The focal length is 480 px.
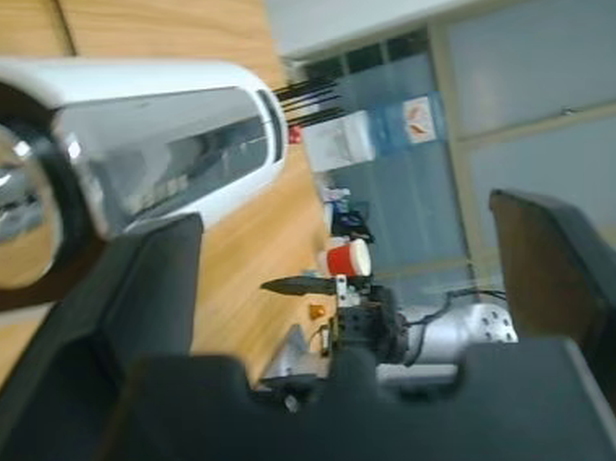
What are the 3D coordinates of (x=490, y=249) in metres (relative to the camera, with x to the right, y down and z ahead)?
(0.953, 0.098, 2.476)

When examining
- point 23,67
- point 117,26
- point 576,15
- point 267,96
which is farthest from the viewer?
point 576,15

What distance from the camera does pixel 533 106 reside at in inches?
87.45

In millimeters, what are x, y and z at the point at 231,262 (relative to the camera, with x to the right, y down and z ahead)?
(-108, 45, 687)

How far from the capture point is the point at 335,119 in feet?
8.23

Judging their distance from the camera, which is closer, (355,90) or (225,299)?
(225,299)

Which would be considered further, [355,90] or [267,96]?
[355,90]

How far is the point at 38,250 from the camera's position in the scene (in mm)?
187

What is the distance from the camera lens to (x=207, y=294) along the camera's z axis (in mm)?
615

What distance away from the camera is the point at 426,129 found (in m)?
2.40

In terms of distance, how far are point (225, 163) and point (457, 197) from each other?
2.35 m

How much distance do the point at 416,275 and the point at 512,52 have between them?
1202mm

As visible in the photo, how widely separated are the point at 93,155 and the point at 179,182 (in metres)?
0.05

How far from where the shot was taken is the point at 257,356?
69.9 cm

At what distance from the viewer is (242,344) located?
67.1 centimetres

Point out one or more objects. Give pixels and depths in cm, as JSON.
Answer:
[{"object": "coffee machine", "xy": [130, 142], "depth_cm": 19.9}]

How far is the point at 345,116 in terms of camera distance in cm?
253.4

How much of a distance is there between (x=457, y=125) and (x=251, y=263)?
1898mm
